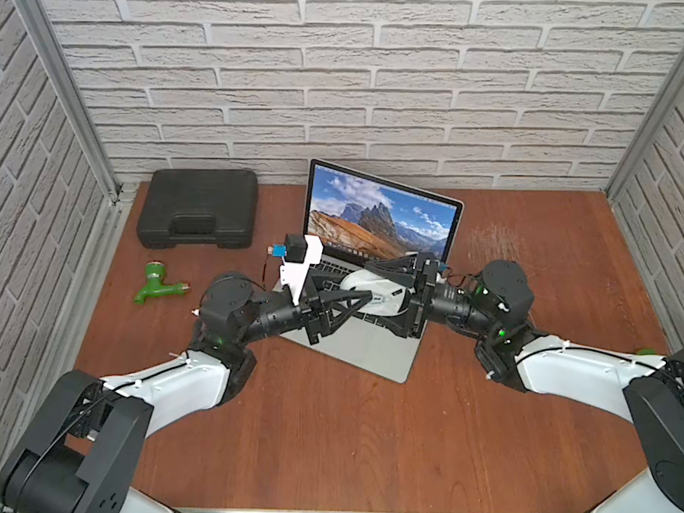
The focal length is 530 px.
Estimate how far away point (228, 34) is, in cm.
97.2
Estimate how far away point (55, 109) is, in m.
1.030
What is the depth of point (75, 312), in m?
1.070
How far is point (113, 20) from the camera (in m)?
0.951
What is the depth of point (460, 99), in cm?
108.6
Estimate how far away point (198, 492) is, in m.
0.821
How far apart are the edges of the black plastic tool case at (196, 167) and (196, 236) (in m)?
0.175
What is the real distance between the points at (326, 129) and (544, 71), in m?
0.454
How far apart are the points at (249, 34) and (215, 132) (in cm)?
24.9
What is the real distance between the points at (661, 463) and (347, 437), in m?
0.494
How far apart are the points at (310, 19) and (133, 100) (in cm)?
41.0
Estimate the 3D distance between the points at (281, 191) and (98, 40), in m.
0.477
